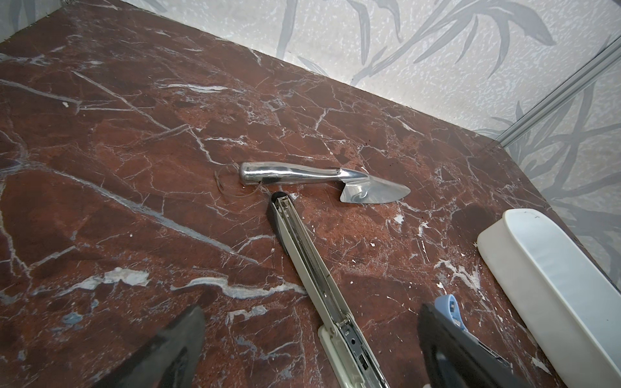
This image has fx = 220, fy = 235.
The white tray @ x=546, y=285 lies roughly 376 millimeters from the fingertips.
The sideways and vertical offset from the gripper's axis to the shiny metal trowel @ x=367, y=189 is 92 millimeters to the right and 56 millimeters down.
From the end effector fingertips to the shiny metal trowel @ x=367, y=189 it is 258 millimeters.
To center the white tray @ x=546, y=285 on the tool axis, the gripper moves 317 millimeters to the right and 144 millimeters down.
